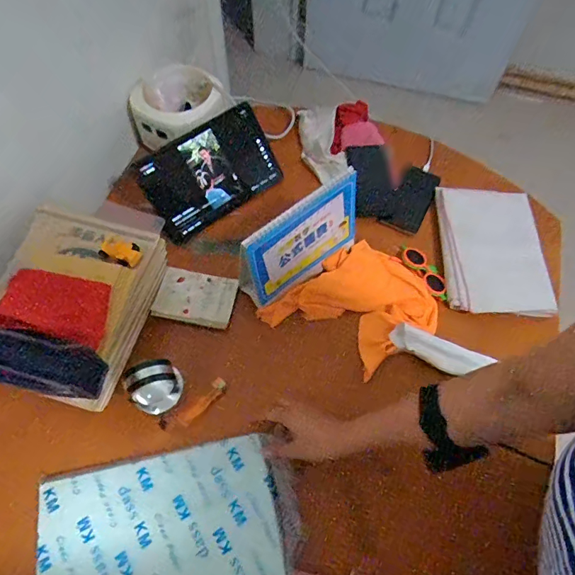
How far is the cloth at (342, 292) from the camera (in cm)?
70.7
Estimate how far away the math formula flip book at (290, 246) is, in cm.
67.7
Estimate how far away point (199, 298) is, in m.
0.700
